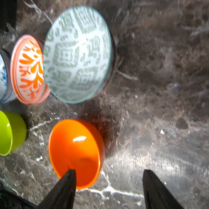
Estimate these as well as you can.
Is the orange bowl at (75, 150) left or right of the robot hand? left
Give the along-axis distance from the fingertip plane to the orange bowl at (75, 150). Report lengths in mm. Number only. 119
